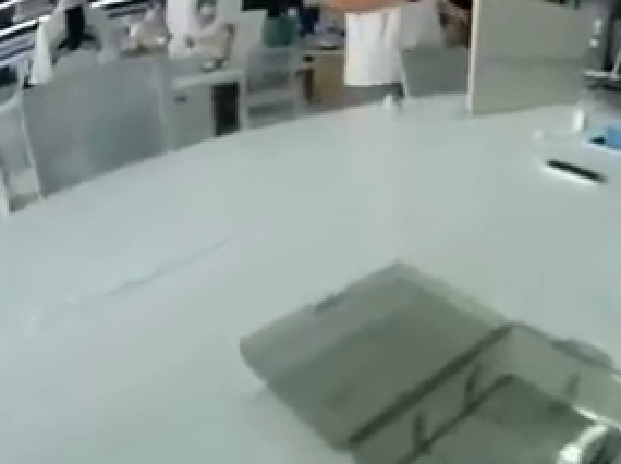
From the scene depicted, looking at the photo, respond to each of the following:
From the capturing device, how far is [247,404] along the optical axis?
1.088ft

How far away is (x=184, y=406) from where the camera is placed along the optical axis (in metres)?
0.337

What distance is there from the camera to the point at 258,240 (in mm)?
582

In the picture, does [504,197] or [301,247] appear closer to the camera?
[301,247]

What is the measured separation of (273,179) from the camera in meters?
0.793

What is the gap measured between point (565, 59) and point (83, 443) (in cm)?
166.1

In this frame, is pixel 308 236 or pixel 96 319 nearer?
pixel 96 319

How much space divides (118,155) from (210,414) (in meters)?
1.028

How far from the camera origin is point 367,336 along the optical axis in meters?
0.332

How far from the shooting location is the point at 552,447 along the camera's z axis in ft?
0.807

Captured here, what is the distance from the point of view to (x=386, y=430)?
24.7cm

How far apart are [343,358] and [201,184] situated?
0.586 m

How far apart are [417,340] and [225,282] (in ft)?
0.819

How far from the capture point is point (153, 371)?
381 millimetres

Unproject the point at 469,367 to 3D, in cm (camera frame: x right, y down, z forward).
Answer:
(10.3, 8.9, 28.3)

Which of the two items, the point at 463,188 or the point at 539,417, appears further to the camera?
the point at 463,188

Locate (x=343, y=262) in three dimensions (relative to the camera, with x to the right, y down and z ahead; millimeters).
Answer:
(36, 33, 507)
